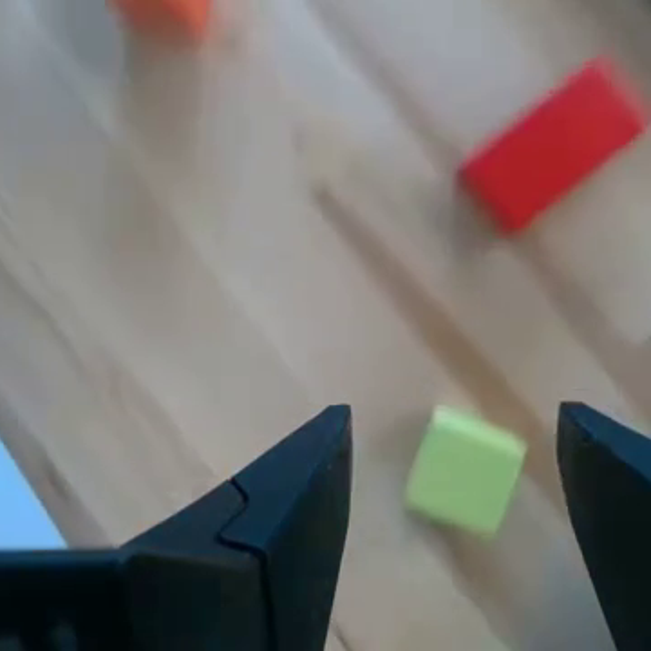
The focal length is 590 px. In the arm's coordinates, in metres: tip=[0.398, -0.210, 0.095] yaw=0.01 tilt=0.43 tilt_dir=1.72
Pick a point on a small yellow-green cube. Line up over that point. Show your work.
Small yellow-green cube: at (465, 469)
Spot straight below the gripper: (452, 397)
Offset right in the image ≈ 0.004 m
Offset up in the image ≈ -0.021 m
Image right, in the arm's axes = (cos(yaw), sin(yaw)) = (cos(0.01), sin(0.01)) = (1.000, 0.010)
Image up, in the arm's axes = (-sin(yaw), cos(yaw)) = (-0.010, 1.000)
Move = offset right · image right + offset up · image up = 0.004 · (1.000, 0.010) + (-0.021) · (-0.010, 1.000) = (0.004, -0.021) m
New position = tip + move = (0.398, -0.210) + (0.004, -0.021) = (0.402, -0.231) m
Distance to move = √(0.004² + (-0.021)²) = 0.021 m
Lined up before moving (within 0.02 m)? 0.021 ≥ 0.02, so no
